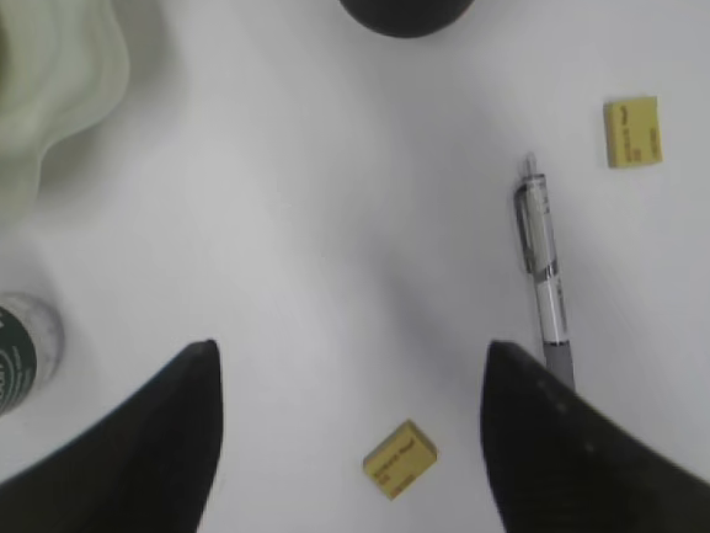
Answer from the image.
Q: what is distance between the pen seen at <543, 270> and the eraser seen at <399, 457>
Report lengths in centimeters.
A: Roughly 11.6 centimeters.
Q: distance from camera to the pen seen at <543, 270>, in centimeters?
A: Roughly 29.5 centimeters.
